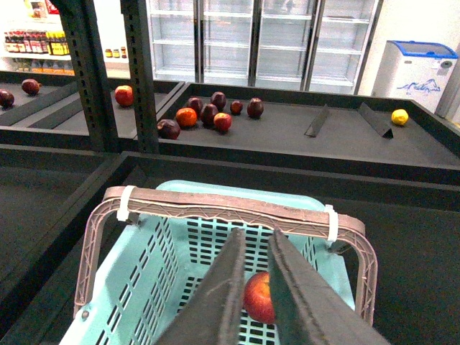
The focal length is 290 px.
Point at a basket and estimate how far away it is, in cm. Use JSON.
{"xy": [159, 261], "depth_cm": 47.0}
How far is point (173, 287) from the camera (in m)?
0.529
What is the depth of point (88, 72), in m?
0.761
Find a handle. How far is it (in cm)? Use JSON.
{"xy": [147, 201], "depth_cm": 28.9}
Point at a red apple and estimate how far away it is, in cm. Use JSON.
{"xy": [223, 120], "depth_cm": 118.3}
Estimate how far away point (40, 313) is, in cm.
49.2
